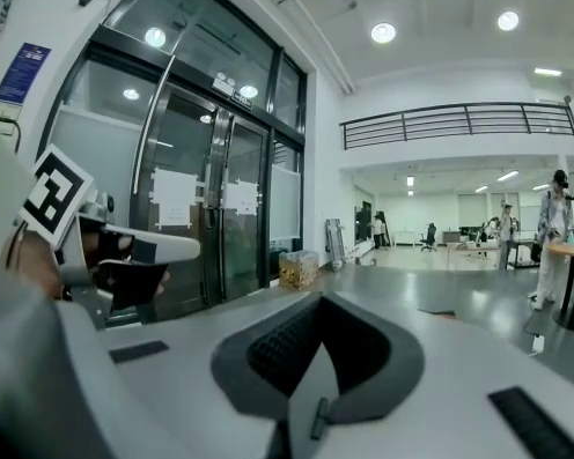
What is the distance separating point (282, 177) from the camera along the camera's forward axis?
304.3 cm

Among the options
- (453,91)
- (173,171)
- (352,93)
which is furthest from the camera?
(352,93)

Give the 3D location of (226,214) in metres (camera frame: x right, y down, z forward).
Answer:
(-0.768, -0.178, 2.197)

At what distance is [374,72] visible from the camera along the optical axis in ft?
10.497

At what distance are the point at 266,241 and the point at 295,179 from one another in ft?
4.548

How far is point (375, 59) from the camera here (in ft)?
9.108

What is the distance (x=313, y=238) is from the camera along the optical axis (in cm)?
332.4

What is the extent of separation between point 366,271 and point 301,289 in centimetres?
167.6

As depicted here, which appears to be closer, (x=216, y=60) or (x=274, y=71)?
(x=216, y=60)

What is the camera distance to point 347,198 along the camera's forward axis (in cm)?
473.5

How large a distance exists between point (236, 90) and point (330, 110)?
8.437 ft

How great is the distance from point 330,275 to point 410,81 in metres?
5.250

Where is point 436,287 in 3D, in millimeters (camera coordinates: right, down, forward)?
(2321, 1019, 2136)

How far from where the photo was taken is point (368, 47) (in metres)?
2.494

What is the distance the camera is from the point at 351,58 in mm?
2932

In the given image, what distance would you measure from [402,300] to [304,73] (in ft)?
16.621

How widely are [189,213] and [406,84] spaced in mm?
5478

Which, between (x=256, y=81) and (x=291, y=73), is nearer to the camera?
(x=256, y=81)

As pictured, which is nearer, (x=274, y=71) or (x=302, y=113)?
(x=274, y=71)

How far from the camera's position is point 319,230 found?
3.491m

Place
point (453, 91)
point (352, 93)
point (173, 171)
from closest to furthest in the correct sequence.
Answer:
1. point (173, 171)
2. point (453, 91)
3. point (352, 93)

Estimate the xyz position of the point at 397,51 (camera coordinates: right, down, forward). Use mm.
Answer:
(2463, -4250, 2334)

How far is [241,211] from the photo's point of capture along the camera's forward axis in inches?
93.26
